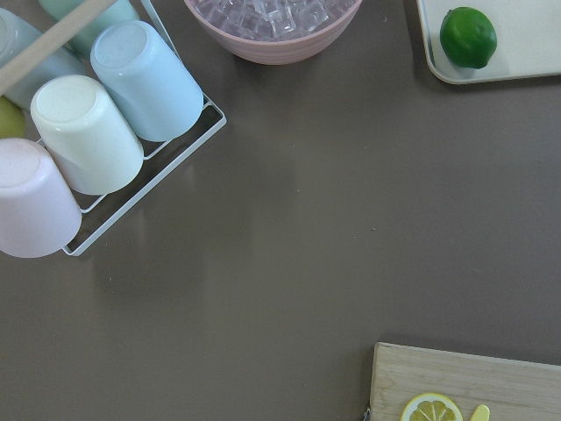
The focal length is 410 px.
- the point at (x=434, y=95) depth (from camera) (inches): 18.2
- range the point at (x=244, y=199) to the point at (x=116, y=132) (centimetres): 16.3
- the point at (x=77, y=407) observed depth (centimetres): 41.1
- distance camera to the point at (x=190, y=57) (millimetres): 485
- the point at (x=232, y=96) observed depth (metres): 0.473
